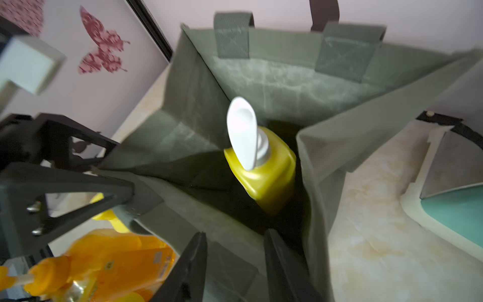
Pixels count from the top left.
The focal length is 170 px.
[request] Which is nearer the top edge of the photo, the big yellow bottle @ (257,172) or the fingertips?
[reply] the big yellow bottle @ (257,172)
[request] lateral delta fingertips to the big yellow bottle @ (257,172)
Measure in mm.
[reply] 22 to the right
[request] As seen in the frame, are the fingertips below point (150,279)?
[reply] no
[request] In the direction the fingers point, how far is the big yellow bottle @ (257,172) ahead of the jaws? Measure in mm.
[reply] 84
